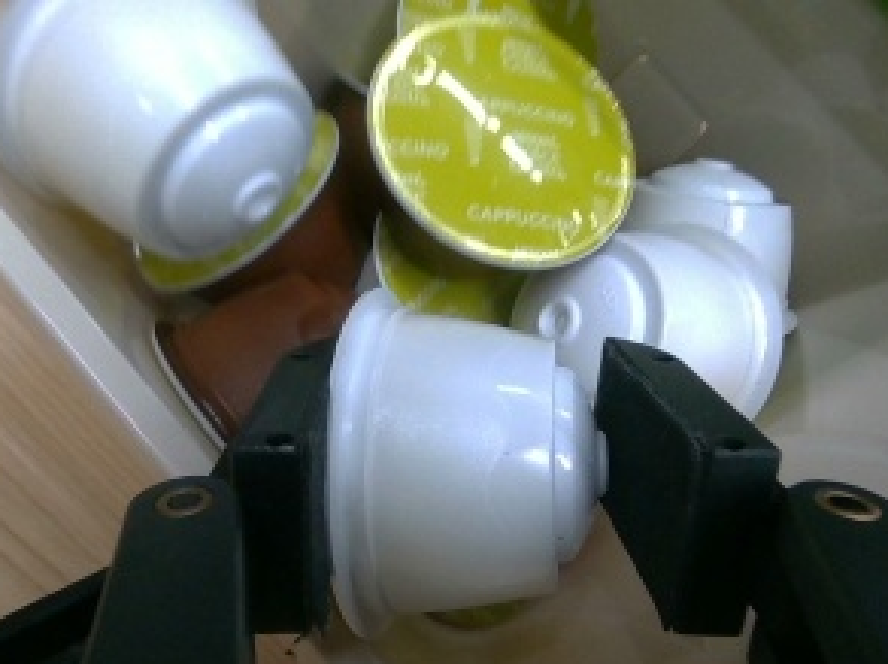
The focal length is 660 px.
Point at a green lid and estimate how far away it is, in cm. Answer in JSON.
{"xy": [501, 140], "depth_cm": 12.0}
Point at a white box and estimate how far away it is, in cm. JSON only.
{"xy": [795, 89], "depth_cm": 15.0}
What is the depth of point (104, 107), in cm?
9.4
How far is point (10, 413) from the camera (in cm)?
13.8
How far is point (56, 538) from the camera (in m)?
0.132
